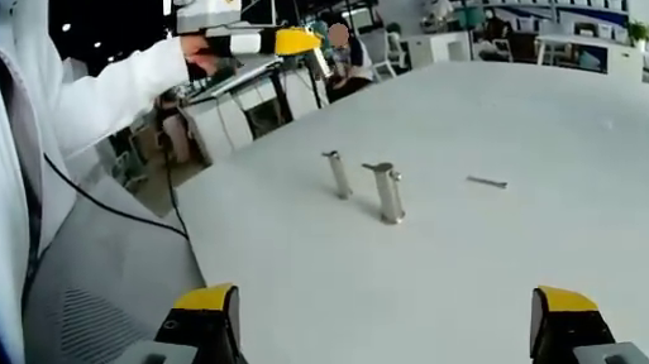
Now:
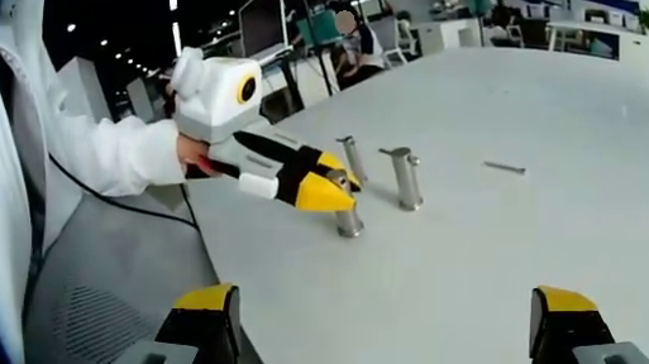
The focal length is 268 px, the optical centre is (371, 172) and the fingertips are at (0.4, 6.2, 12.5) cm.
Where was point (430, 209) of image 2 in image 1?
[414, 222]
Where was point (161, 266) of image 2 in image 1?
[151, 271]
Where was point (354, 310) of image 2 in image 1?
[341, 316]
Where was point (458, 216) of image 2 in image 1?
[440, 229]
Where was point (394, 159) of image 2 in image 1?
[376, 174]
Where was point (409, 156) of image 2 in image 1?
[391, 171]
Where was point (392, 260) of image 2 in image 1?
[376, 271]
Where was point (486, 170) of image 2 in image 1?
[469, 184]
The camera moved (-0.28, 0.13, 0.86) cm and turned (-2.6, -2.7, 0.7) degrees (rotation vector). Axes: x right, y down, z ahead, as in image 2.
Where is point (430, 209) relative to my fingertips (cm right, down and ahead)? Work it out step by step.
In image 1: (414, 222)
Lens distortion: small
Corrected for the turn = (414, 222) rotated by (2.6, 2.7, -0.7) degrees = (427, 209)
Shift in x = 427 - 430 = -3 px, too small to triangulate
Estimated depth ~ 26.6 cm
Right of the camera = (x - centre x) * depth / focal length = (430 - 371) * 26.6 / 268 = 5.9 cm
Down from the camera = (y - centre y) * depth / focal length = (209 - 172) * 26.6 / 268 = 3.7 cm
From the fingertips = (right, down, depth) - fingertips = (5.9, 3.7, 26.6) - (0.4, 6.2, 12.5) = (5.5, -2.5, 14.1) cm
Is that point where the fingertips would close? no
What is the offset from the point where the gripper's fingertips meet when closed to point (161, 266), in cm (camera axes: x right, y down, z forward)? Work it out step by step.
In image 1: (151, 271)
Lens distortion: too large to triangulate
Estimated depth ~ 22.0 cm
Right of the camera ~ -23.8 cm
Down from the camera ~ 10.6 cm
From the fingertips = (right, down, depth) - fingertips = (-23.8, 10.6, 22.0) - (0.4, 6.2, 12.5) = (-24.2, 4.4, 9.5) cm
Is that point where the fingertips would close? no
